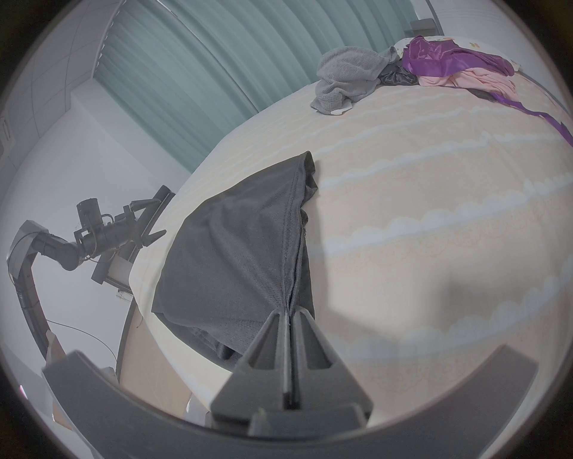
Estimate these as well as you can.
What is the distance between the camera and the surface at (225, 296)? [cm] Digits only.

13.1

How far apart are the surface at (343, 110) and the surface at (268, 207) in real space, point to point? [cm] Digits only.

26.6

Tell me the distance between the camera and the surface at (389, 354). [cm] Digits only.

6.1

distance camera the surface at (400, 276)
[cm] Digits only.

8.2

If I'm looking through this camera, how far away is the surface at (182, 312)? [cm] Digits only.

14.4

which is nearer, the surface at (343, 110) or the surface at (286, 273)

surface at (286, 273)

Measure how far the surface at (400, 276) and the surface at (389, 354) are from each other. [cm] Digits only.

4.7

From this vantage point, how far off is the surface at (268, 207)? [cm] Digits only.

16.3

